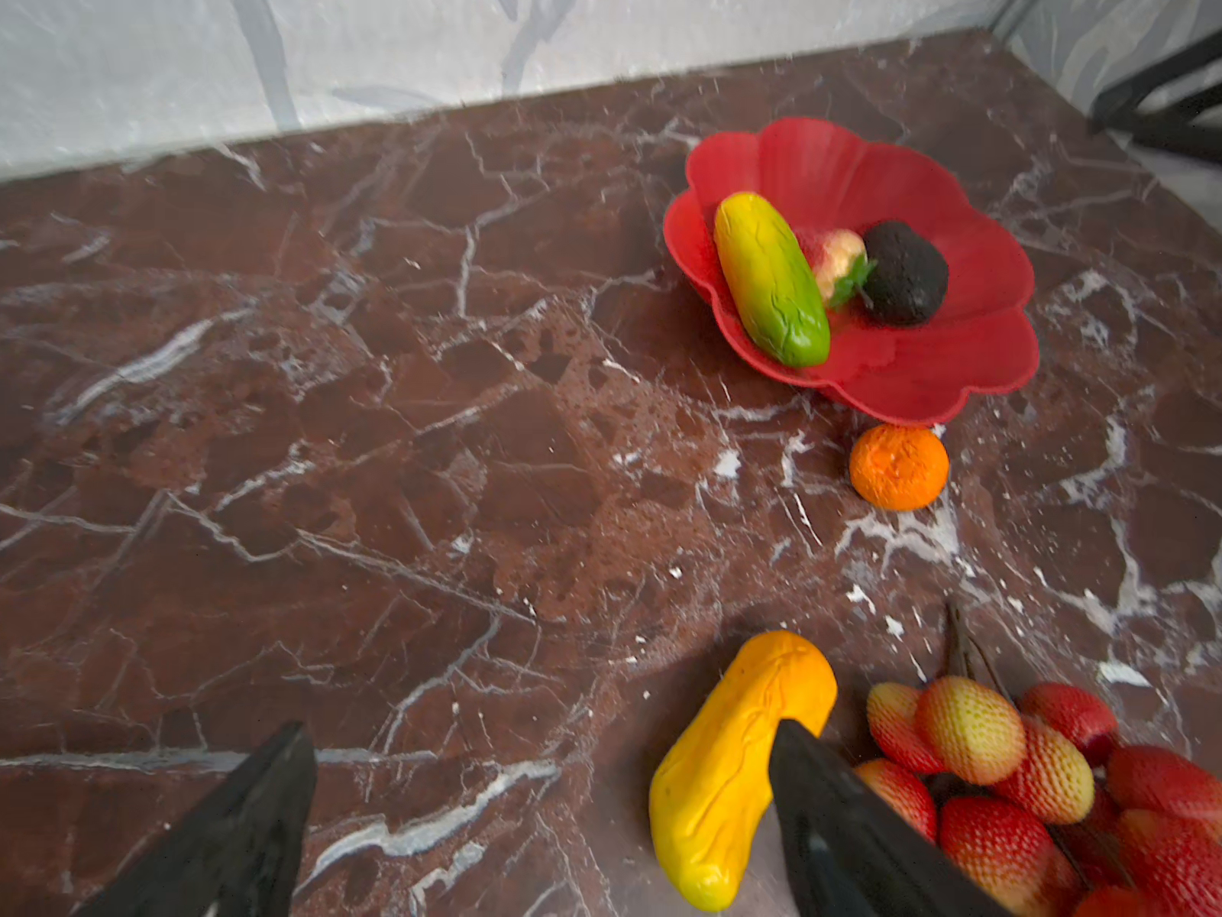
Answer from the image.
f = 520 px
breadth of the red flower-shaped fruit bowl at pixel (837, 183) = 10 inches.
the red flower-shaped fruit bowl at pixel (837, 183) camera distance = 16 inches.
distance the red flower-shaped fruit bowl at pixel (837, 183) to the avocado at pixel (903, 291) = 5 inches.
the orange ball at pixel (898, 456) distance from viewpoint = 11 inches.
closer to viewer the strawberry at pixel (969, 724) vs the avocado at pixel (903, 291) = The strawberry.
